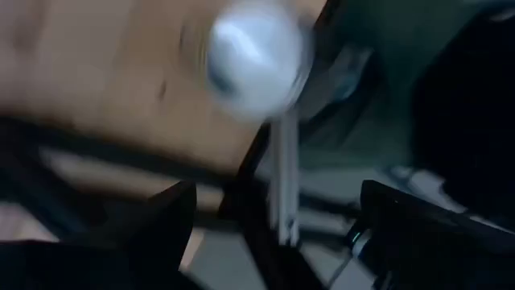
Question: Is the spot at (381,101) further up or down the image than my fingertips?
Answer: In the image, the spot at (381,101) appears further up.

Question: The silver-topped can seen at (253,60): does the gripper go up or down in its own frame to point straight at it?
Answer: It's up in the gripper's frame.

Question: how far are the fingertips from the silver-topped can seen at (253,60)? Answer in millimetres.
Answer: Around 87 mm, I'd say.

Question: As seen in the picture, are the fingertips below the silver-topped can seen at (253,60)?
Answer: Yes.

